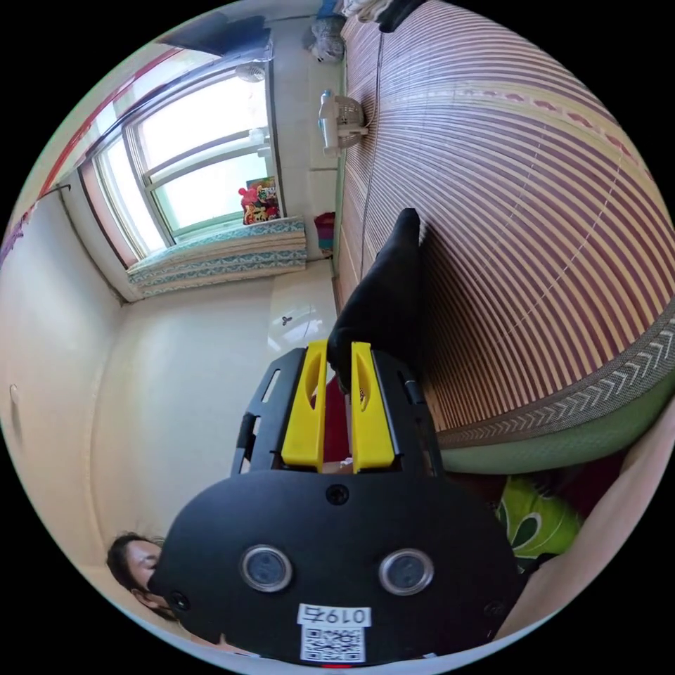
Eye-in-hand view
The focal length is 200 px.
Input: Is the spot at pixel (277, 244) nearer the camera than the spot at pixel (508, 299) is? Reply YES or NO.
Output: NO
Input: Is the spot at pixel (451, 400) nearer the camera than the spot at pixel (235, 193) is? Reply YES or NO.
Output: YES
Input: Is the spot at pixel (513, 351) nearer the camera than the spot at pixel (272, 202) is? Reply YES or NO.
Output: YES
Input: how far is the spot at pixel (272, 202) from the spot at pixel (277, 244) in real life
Output: 573 millimeters
Input: What is the depth value of the spot at pixel (434, 238)?
Output: 378 millimeters
Input: Can you measure the spot at pixel (451, 400) to the spot at pixel (434, 238)?
Output: 366 millimeters
Input: How distant is the spot at pixel (508, 299) from the spot at pixel (513, 351)?
Output: 76 millimeters
